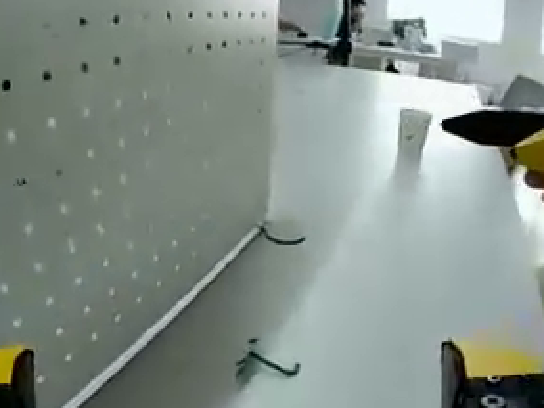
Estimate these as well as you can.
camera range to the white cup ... 0.740 m
